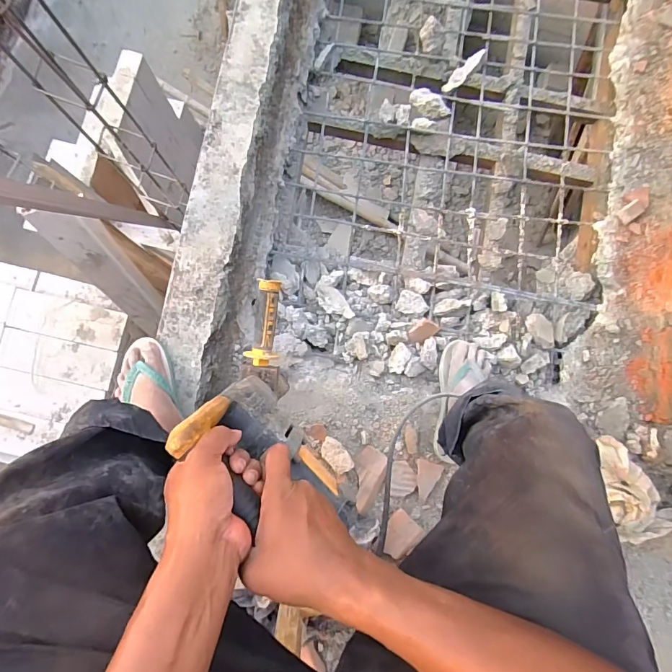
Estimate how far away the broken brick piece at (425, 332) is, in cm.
99.1
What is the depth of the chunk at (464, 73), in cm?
109.9
